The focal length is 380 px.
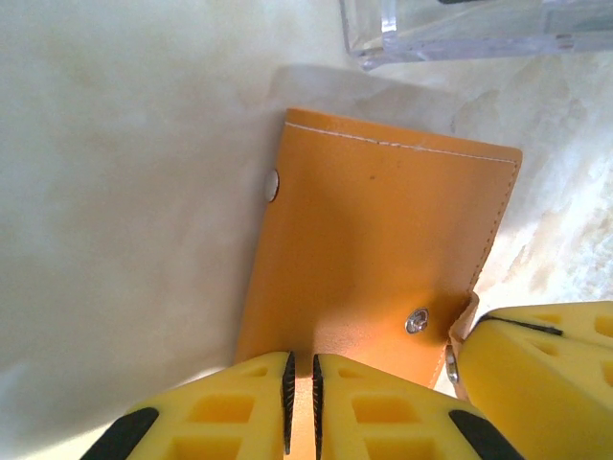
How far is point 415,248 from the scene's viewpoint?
0.096 m

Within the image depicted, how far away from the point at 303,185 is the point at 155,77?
0.105 ft

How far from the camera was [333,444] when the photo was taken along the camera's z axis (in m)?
0.056

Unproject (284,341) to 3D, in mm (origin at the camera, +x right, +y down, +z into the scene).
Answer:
(-4, 25, 88)

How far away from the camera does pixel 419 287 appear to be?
10.4 centimetres

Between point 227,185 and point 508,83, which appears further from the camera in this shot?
point 508,83

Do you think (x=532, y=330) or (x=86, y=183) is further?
(x=532, y=330)

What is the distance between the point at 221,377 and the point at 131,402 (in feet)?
0.092

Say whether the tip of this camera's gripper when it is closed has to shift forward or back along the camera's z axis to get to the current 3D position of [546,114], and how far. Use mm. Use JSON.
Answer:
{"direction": "forward", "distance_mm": 44}

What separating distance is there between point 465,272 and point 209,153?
0.273 feet

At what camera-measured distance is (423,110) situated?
0.101 metres

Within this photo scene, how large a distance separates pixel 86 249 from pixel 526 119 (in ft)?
0.464

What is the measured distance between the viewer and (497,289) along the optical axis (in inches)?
7.00

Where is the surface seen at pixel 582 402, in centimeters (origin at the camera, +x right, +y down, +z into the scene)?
(4.9, 2.9, 6.5)

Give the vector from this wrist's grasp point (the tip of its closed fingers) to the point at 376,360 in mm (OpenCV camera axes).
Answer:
(21, 3, 15)

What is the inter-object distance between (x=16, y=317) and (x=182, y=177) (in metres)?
0.038

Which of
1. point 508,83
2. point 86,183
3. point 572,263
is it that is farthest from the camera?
point 572,263

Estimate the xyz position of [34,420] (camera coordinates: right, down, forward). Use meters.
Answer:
(-0.054, 0.038, 0.075)

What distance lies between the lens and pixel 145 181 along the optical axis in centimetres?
6.9

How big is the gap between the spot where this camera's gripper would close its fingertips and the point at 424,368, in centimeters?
5.2

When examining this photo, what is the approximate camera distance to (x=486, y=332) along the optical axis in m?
0.087

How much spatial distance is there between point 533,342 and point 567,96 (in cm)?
10.9

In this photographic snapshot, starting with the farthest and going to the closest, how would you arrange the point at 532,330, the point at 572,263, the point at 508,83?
the point at 572,263 > the point at 508,83 > the point at 532,330

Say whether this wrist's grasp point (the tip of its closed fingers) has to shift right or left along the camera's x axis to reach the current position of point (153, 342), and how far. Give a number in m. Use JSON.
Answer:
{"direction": "left", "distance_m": 0.033}

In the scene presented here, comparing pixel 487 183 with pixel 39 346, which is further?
pixel 487 183

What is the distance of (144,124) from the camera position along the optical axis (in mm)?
65

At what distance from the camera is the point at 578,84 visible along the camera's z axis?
14.2cm
